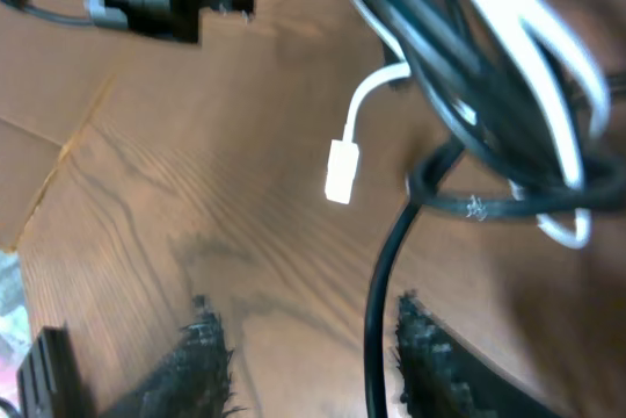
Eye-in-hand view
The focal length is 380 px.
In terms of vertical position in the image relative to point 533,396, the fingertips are further up.
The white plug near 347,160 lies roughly 0.163 m from the fingertips.
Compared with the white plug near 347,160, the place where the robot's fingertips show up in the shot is lower.
